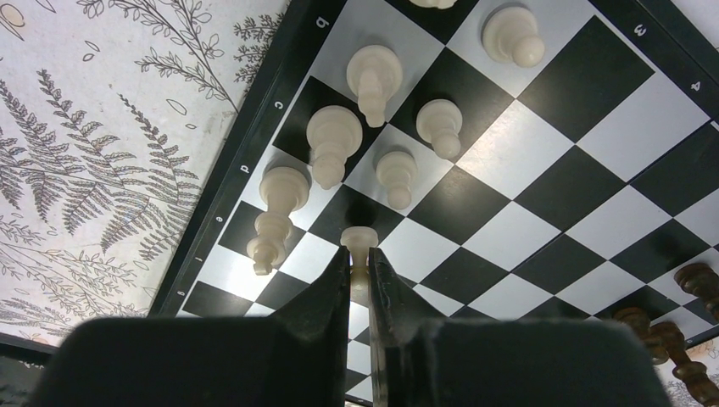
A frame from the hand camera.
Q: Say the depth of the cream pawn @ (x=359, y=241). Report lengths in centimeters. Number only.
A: 15.0
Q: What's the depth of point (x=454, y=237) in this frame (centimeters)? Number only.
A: 16.5
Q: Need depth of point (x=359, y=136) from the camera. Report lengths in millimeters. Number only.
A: 129
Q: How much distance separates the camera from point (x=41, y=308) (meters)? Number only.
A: 0.237
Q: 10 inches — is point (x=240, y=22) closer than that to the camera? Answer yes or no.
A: yes
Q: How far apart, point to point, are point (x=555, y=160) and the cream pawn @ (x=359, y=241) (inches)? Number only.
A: 3.2
